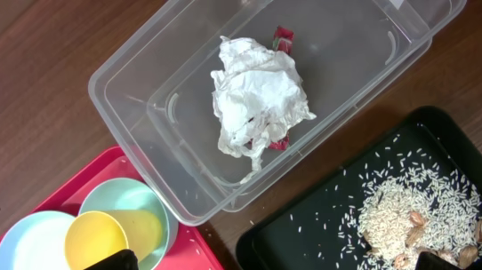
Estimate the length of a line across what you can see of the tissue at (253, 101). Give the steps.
True size ≈ 9.9 cm
Edge pixels: (217, 116), (301, 83)
Size in pixels = √((301 − 217)² + (116 − 83)²) = 90 px
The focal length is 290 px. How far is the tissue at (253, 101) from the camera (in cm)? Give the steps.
Distance = focal length × true size ÷ size in pixels = 290 × 9.9 ÷ 90 = 31.9 cm
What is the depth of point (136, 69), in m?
0.307
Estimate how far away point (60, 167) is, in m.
0.404
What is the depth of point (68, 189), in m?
0.390
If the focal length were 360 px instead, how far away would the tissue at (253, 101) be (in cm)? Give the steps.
Distance = focal length × true size ÷ size in pixels = 360 × 9.9 ÷ 90 = 39.6 cm
